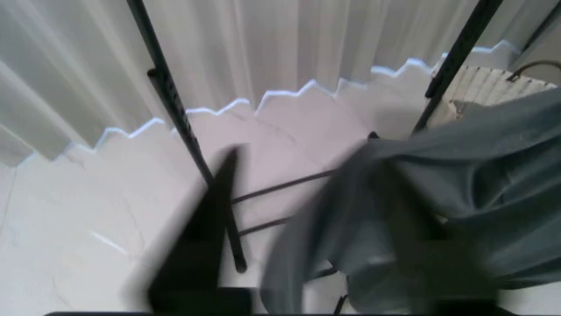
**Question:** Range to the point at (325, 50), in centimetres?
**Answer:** ~129.6cm

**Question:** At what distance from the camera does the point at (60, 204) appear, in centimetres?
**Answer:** ~114.7cm

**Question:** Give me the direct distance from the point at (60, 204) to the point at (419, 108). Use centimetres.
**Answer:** ~166.7cm

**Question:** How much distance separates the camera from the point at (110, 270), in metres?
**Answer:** ~1.006m

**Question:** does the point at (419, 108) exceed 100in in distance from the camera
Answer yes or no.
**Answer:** no

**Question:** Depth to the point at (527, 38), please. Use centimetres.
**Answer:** ~155.7cm

